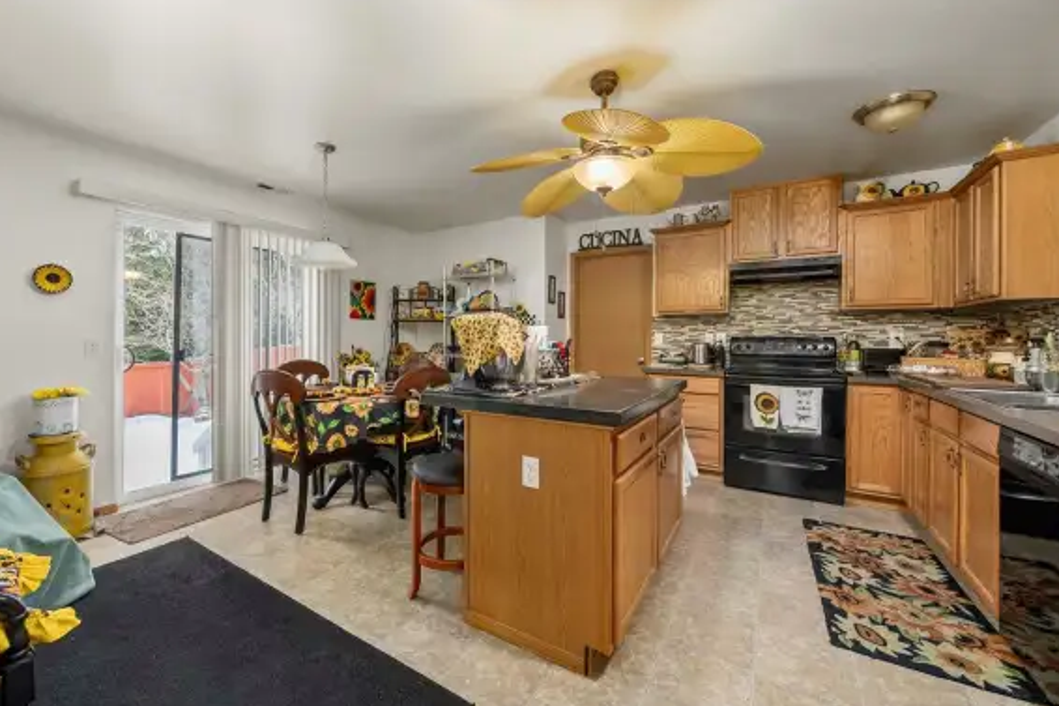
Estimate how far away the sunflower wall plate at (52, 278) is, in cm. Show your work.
Opposite edges: (30, 278), (73, 278)
Actual size ≈ 26.0 cm
Apparent size = 73 - 30 = 43 px
Focal length ≈ 450 px
Distance = focal length · actual size / apparent size = 450 · 26.0 / 43 = 272.1 cm
